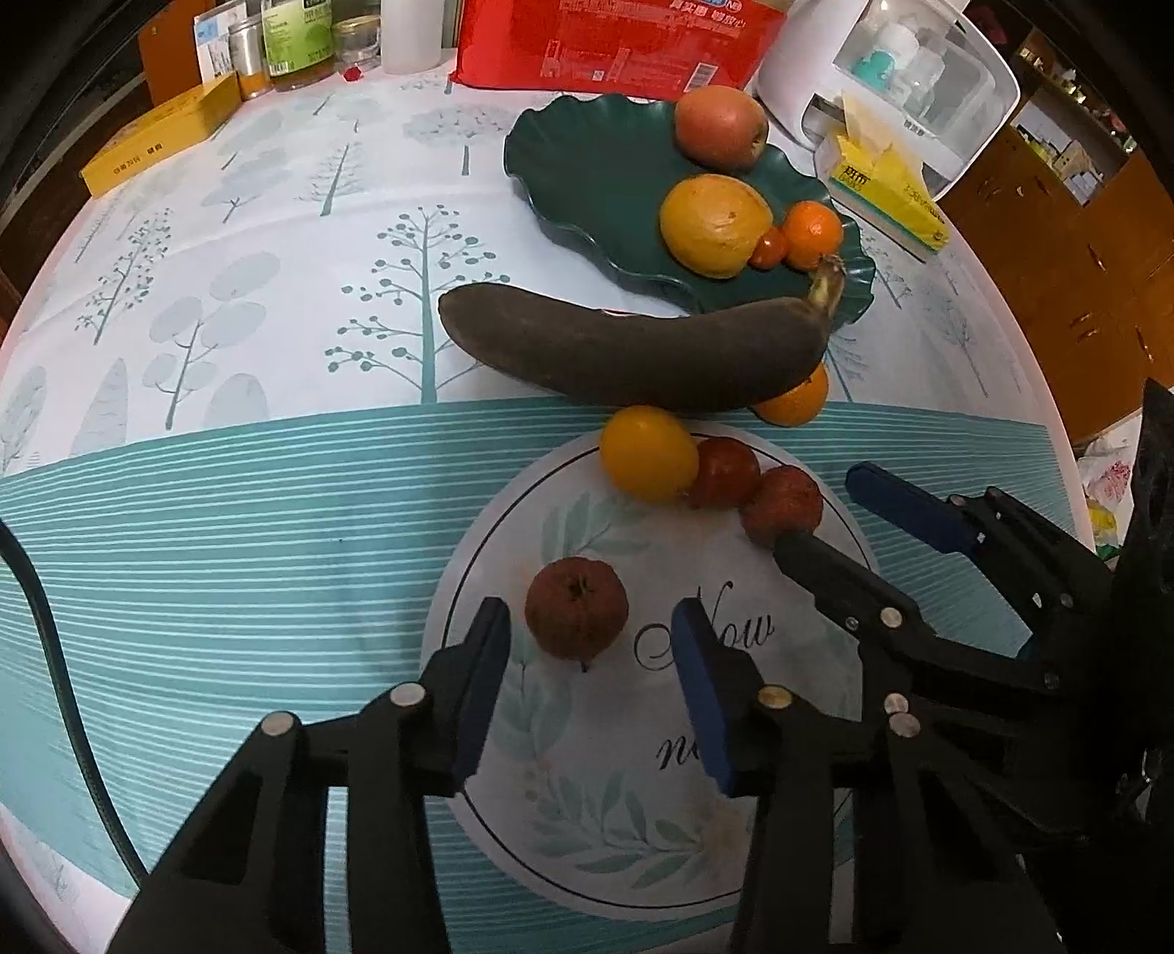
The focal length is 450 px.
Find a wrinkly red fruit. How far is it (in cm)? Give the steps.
Position in the image: (578, 617)
Opposite edges: (536, 643), (615, 572)
Span in pixels = √((615 − 536)² + (643 − 572)²) = 106 px
Actual span ≈ 3.2 cm
Depth = focal length × actual span ÷ span in pixels = 450 × 3.2 ÷ 106 = 13.6 cm
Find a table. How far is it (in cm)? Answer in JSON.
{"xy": [221, 514], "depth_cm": 13.3}
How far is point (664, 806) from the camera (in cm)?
13.4
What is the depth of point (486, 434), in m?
0.165
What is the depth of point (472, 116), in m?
0.242
